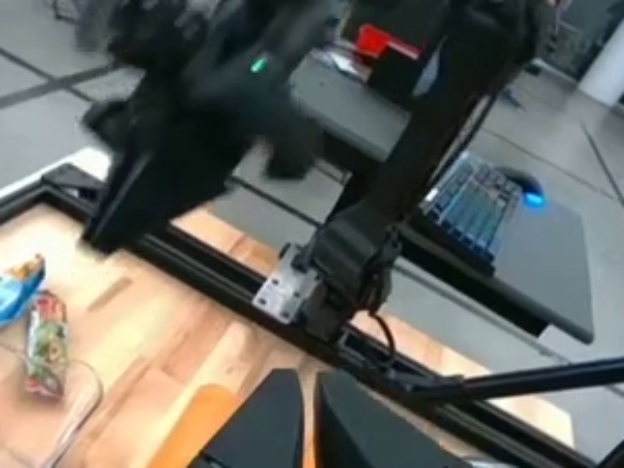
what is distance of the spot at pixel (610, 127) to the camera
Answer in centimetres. 556.1 centimetres
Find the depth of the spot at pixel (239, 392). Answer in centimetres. 66.0 centimetres
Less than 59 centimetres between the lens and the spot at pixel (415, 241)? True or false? false
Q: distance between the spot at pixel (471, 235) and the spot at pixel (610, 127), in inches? 198.8 inches
